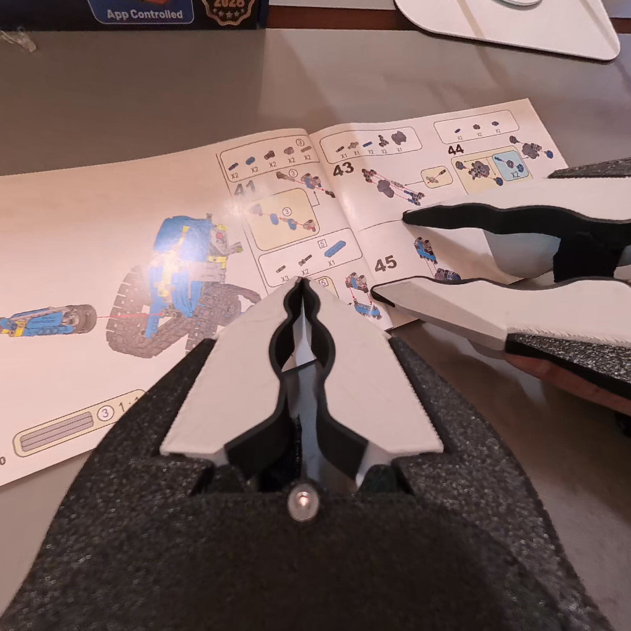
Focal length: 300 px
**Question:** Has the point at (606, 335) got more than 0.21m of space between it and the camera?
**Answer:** no

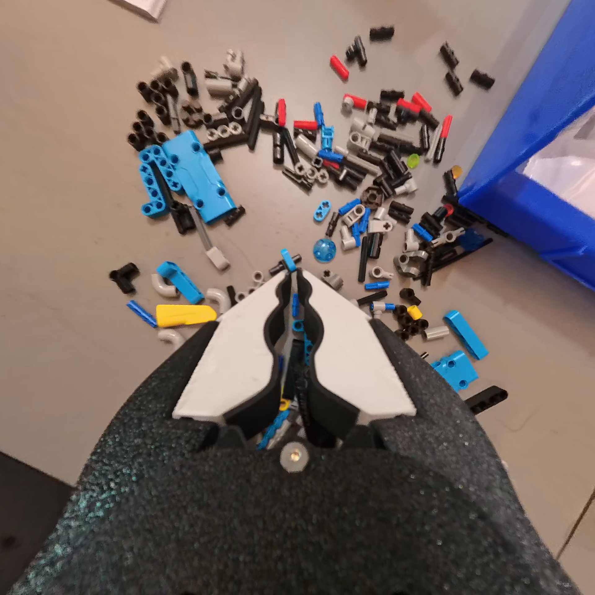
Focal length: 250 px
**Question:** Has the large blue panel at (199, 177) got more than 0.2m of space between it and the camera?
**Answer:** no

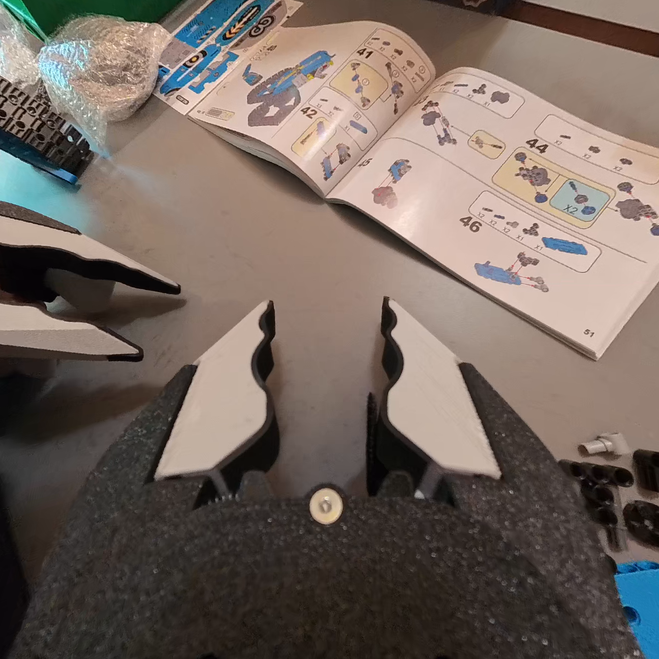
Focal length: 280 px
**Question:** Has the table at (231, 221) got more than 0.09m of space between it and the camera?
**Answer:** yes

